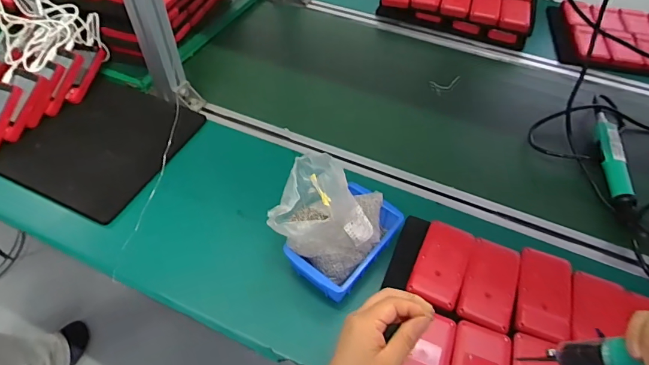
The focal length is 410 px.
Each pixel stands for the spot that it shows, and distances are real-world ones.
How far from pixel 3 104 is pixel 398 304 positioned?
0.690 m

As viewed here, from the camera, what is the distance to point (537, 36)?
1013 mm

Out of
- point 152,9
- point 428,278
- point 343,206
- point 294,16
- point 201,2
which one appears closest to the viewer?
point 343,206

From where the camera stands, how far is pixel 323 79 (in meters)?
1.078

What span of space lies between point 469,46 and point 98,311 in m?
1.296

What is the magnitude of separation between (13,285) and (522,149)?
149.7 centimetres

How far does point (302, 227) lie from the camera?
459mm

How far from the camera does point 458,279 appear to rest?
20.50 inches

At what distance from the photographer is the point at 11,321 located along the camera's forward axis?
1215 mm

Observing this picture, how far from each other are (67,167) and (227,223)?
10.75 inches

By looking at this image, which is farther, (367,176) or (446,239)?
(367,176)

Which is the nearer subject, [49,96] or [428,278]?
[428,278]

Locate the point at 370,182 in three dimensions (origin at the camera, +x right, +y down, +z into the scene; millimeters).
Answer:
(73, 0, 646)

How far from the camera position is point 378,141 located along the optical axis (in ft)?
3.316

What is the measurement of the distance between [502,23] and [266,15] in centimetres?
56.6

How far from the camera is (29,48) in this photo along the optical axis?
692 millimetres

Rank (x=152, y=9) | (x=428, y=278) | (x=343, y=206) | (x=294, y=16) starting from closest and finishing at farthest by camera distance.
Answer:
1. (x=343, y=206)
2. (x=428, y=278)
3. (x=152, y=9)
4. (x=294, y=16)

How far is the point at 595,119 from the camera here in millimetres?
738

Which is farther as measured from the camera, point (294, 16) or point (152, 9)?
point (294, 16)

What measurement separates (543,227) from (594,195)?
11.2 cm

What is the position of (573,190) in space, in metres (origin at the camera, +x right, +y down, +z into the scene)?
(0.395, 0.013, 0.642)

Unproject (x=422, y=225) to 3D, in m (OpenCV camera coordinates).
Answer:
(0.139, 0.061, 0.576)

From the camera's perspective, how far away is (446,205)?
627 mm
